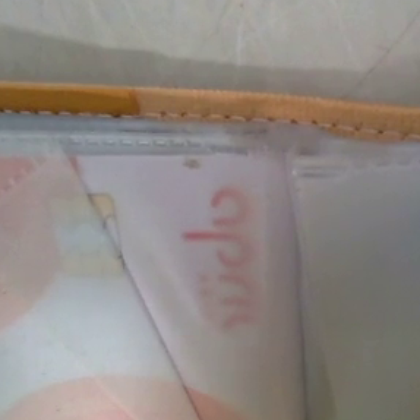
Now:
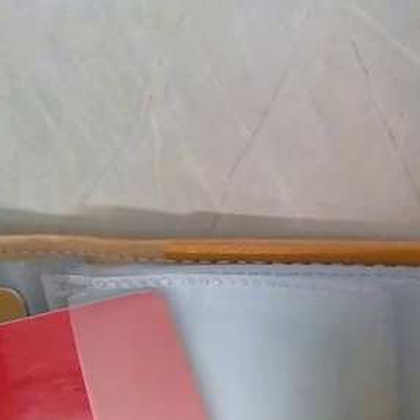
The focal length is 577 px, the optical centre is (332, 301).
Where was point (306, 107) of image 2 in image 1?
out of view
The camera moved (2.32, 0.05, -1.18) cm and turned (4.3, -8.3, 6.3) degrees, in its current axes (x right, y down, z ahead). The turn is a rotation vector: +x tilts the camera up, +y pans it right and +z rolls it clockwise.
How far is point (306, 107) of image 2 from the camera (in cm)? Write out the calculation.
Match in image 1: out of view, so can't triangulate
Depth ≈ 7.8 cm
